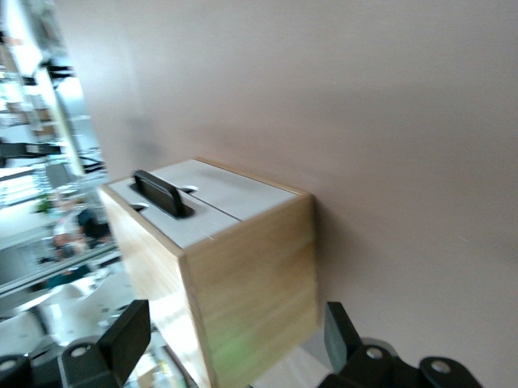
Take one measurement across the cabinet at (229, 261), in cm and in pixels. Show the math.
Actual span ~ 39.1 cm
Edges: (192, 159), (268, 367)
Span in pixels = sqrt((268 - 192)**2 + (367 - 159)**2) = 221 px
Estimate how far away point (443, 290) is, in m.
0.320
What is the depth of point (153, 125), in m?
0.800
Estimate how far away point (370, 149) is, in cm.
33.0
